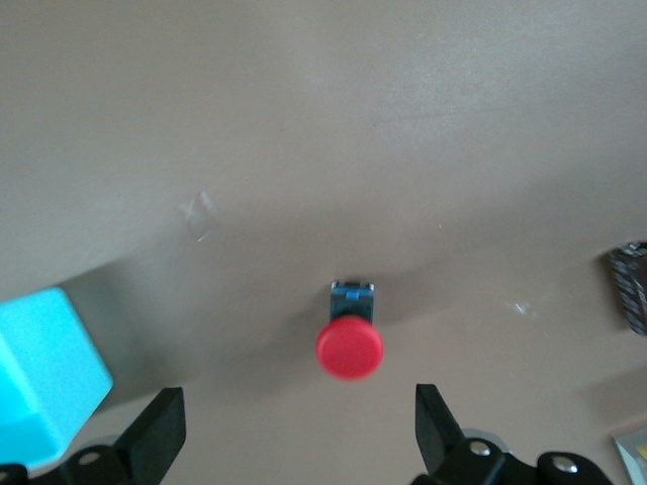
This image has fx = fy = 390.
After a horizontal flip (left swapped with right), which half of the image would the cyan box at (55, 378) be in, left or right?
Right
Which way must the camera pan, left or right, for the cyan box at (55, 378) to arrive at the middle of the frame?
Left
